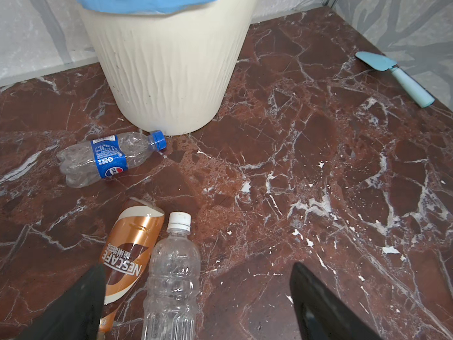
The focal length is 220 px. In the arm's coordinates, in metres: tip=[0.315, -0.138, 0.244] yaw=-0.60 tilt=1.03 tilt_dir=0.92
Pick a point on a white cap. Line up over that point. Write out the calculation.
White cap: at (178, 218)
Going straight down, the gripper lands at: (181, 291)
Offset right in the image ≈ -0.005 m
Offset up in the image ≈ 0.079 m
Image right, in the arm's axes = (cos(yaw), sin(yaw)) = (cos(-0.60), sin(-0.60)) = (0.825, -0.565)
Image up, in the arm's axes = (-sin(yaw), cos(yaw)) = (0.565, 0.825)
Move = offset right * image right + offset up * image up = -0.005 * (0.825, -0.565) + 0.079 * (0.565, 0.825) = (0.041, 0.068) m
Target = tip + move = (0.315, -0.138) + (0.041, 0.068) = (0.356, -0.070) m
Length of the move = sqrt(0.041^2 + 0.068^2) = 0.079 m
Lined up before the move (within 0.02 m)? 0.079 >= 0.02, so no
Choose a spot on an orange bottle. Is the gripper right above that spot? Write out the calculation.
Orange bottle: at (126, 253)
Going straight down, the gripper lands at: (181, 291)
Offset right in the image ≈ -0.065 m
Offset up in the image ≈ 0.036 m
Image right, in the arm's axes = (cos(yaw), sin(yaw)) = (cos(-0.60), sin(-0.60)) = (0.825, -0.565)
Image up, in the arm's axes = (-sin(yaw), cos(yaw)) = (0.565, 0.825)
Move = offset right * image right + offset up * image up = -0.065 * (0.825, -0.565) + 0.036 * (0.565, 0.825) = (-0.033, 0.066) m
Target = tip + move = (0.315, -0.138) + (-0.033, 0.066) = (0.282, -0.072) m
Length of the move = sqrt((-0.033)^2 + 0.066^2) = 0.074 m
Lined up (within 0.02 m)? 0.074 >= 0.02, so no
